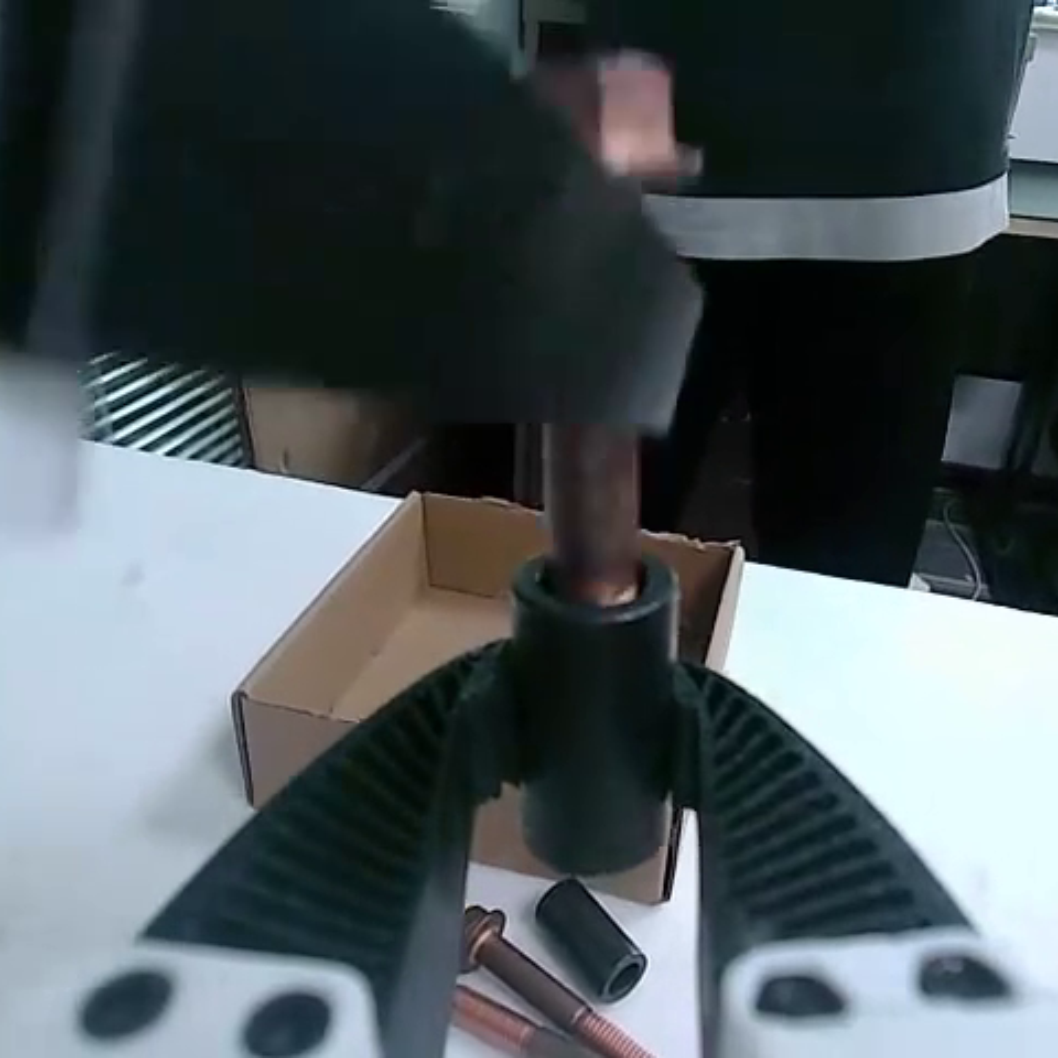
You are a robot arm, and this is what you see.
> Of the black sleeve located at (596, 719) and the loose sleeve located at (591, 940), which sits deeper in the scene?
I think the loose sleeve.
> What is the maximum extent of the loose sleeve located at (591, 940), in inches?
Best guess, 1.4 in.
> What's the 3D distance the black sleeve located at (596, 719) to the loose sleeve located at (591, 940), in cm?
Best guess: 19.8 cm.
